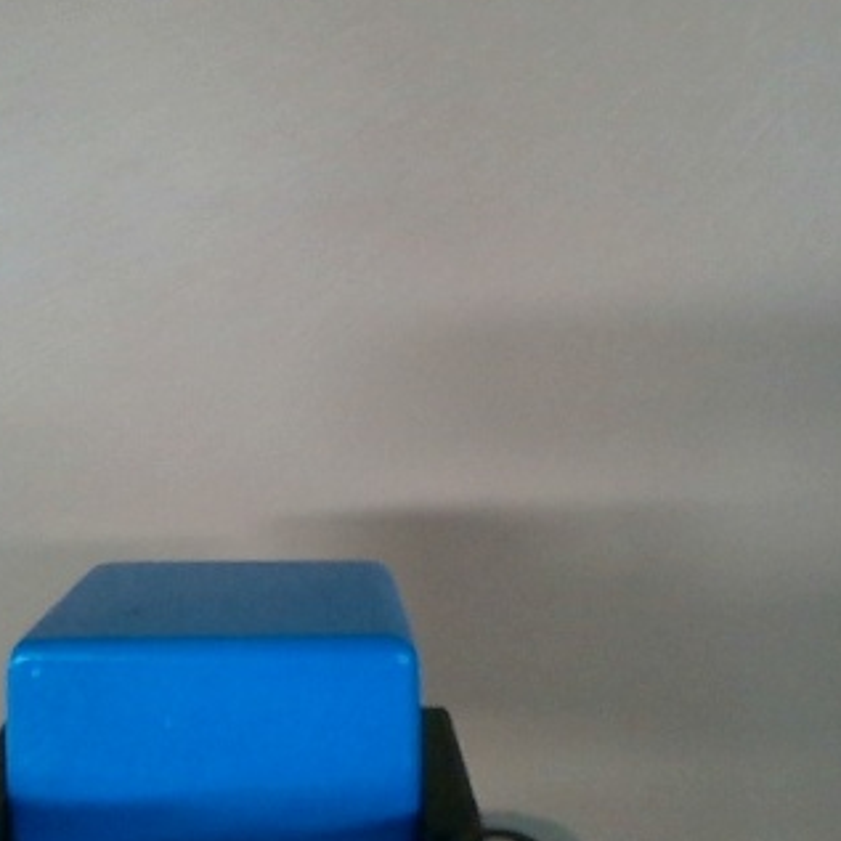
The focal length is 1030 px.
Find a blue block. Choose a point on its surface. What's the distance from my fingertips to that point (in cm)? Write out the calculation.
Where the fingertips would meet: pixel (238, 762), depth ≈ 16.4 cm
Blue block: pixel (213, 741), depth ≈ 12.1 cm
Forward = object depth - fingertip depth = 12.1 - 16.4 = -4.3 cm
Right of the fingertips ≈ 0.0 cm
Down from the fingertips ≈ -1.8 cm
Straight-line distance = √(forward² + right² + down²) = √((-4.3)² + 0.0² + (-1.8)²) = 4.7 cm
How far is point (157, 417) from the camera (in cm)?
24.5
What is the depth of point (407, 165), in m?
0.23
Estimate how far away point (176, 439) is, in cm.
24.6
